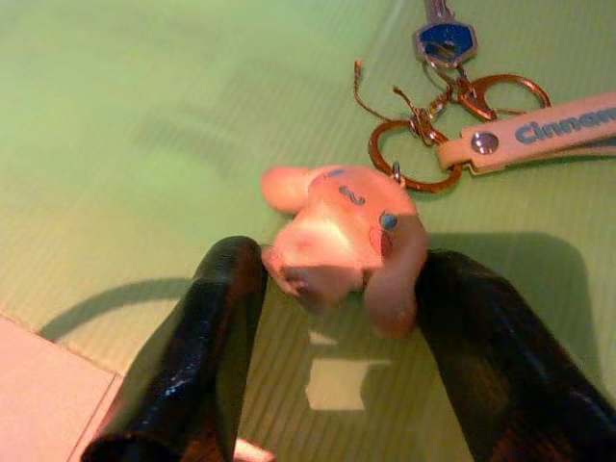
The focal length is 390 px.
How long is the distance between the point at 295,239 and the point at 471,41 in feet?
0.329

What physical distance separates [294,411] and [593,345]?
0.253ft

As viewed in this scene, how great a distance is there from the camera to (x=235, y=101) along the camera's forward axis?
13.3 cm

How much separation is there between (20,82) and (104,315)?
3.83 inches

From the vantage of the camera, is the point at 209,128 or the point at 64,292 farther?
the point at 209,128

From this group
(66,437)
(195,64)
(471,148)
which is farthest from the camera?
(195,64)

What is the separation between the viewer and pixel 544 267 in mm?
107

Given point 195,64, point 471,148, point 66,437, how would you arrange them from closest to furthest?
point 66,437
point 471,148
point 195,64

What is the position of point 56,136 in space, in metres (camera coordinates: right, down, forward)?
(-0.084, -0.031, 0.129)

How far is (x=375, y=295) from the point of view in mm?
93

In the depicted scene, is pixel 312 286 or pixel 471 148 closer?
pixel 312 286

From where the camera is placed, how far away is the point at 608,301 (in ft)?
0.331

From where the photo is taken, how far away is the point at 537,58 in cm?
13.4

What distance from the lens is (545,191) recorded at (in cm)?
11.5

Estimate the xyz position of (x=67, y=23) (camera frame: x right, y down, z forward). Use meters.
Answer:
(-0.094, -0.080, 0.151)

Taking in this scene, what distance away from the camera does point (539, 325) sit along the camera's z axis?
6.6 cm

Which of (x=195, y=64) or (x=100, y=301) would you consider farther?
(x=195, y=64)

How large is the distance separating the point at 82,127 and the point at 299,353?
0.104 meters

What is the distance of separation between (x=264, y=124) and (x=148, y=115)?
0.131 feet

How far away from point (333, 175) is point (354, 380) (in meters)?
0.052

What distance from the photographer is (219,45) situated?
144 millimetres

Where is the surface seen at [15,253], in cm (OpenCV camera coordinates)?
(-8.5, 0.8, 11.2)

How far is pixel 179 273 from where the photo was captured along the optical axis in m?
0.107
